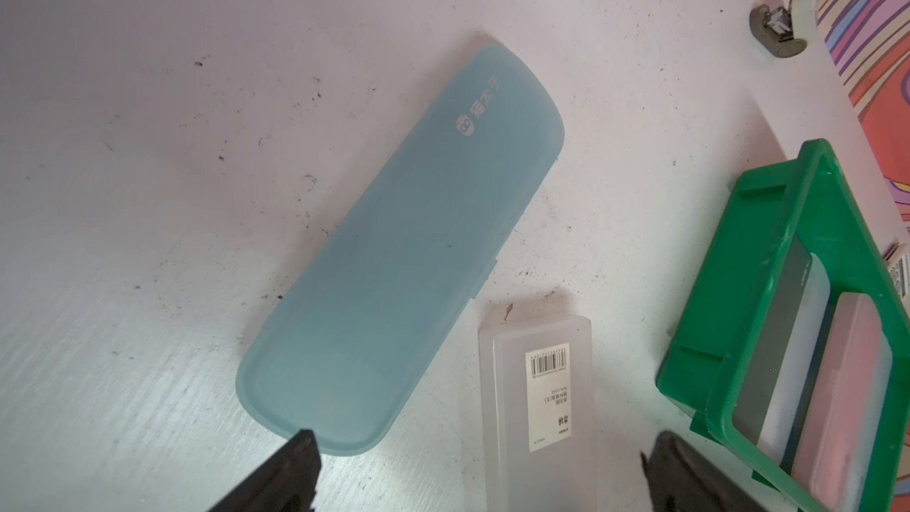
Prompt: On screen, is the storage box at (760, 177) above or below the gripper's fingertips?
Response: above

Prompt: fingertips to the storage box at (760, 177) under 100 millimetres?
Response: nope

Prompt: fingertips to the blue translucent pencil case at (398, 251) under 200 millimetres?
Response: yep

